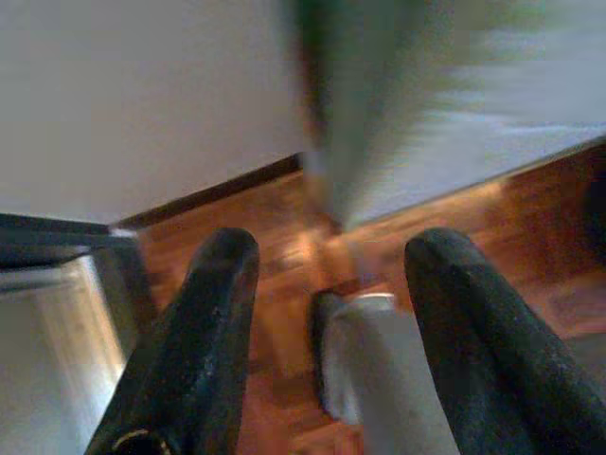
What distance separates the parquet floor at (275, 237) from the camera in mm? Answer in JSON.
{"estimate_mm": 669}
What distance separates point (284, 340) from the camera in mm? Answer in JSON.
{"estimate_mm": 672}
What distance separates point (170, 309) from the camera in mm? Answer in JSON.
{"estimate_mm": 67}
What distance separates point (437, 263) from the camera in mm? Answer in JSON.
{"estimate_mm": 84}
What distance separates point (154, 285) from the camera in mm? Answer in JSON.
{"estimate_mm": 673}
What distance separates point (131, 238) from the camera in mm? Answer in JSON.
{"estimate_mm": 633}
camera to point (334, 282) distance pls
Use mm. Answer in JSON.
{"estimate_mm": 667}
